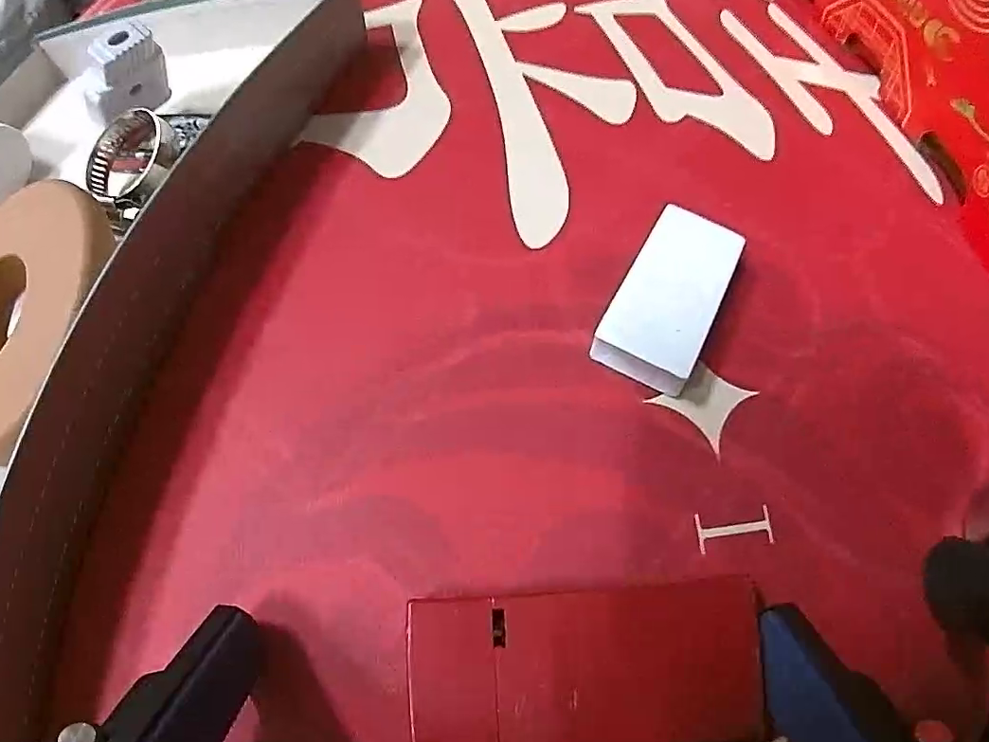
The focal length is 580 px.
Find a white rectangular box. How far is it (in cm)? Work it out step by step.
Position in the image: (668, 300)
Edges: (624, 278), (715, 319)
Span in pixels = sqrt((715 - 624)^2 + (319 - 278)^2) = 100 px
Physical span: about 2.3 cm
Distance from the camera = focal length * physical span / span in pixels = 580 * 2.3 / 100 = 13.3 cm
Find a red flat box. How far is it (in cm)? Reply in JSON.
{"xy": [578, 670], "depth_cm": 9.9}
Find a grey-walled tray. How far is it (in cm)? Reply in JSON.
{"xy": [186, 293], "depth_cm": 13.7}
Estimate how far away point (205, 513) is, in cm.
12.1
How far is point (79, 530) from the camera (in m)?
0.11
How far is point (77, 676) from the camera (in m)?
0.10
